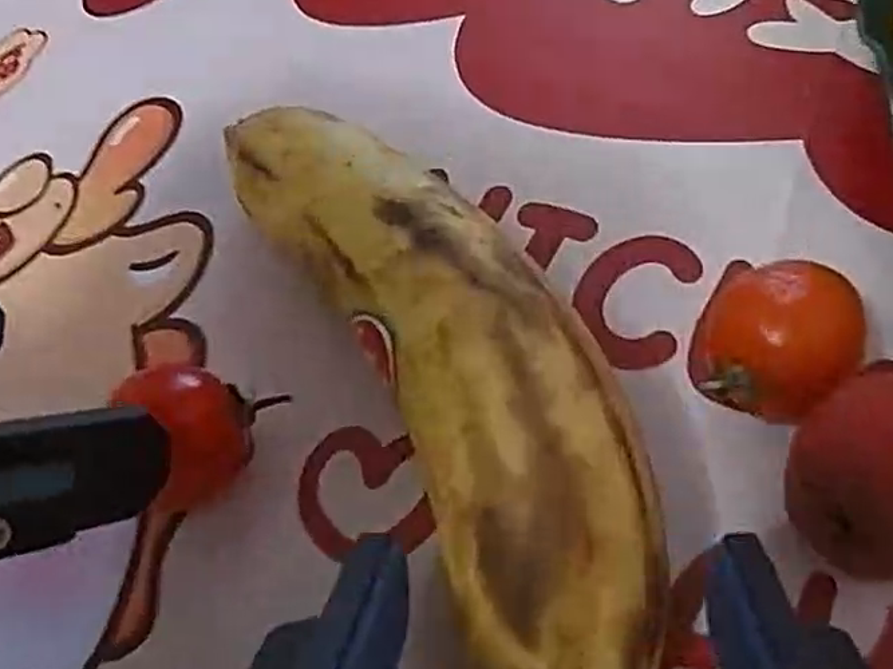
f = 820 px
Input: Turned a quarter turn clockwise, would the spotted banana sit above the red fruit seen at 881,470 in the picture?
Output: yes
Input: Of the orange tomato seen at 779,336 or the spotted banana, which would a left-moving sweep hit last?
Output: the spotted banana
